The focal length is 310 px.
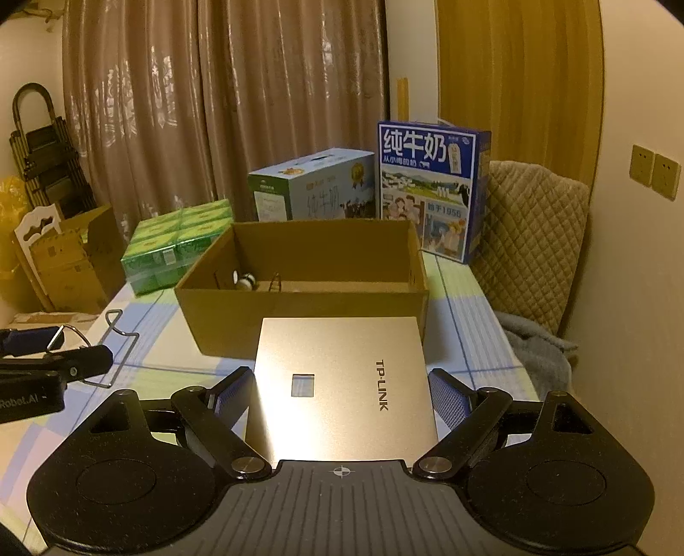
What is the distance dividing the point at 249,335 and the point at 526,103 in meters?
0.78

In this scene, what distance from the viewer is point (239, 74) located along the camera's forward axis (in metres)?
1.16

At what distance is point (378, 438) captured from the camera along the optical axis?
115 mm

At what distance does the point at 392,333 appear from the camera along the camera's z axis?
0.496 feet

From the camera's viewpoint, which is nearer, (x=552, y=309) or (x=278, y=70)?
(x=552, y=309)

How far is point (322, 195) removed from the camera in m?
0.60

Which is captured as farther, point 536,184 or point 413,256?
point 536,184

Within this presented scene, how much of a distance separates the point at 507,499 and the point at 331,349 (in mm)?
108

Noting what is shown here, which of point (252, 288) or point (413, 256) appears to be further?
point (252, 288)

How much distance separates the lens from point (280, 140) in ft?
4.58

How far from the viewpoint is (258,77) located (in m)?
1.23

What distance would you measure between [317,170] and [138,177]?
1452 mm

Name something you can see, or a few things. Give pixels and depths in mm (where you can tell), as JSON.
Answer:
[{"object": "wire rack", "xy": [116, 338]}, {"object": "flat gold TP-LINK box", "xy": [325, 342], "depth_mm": 147}, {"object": "quilted chair", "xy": [535, 240], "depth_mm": 707}, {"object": "open cardboard box", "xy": [222, 317], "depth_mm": 409}]

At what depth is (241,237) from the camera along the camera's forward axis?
568mm

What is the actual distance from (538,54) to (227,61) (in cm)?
130.9

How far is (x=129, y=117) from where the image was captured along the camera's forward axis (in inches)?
48.29

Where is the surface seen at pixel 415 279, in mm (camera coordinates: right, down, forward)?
(108, -23, 457)

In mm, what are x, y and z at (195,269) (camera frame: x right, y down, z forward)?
(-218, -40, 442)
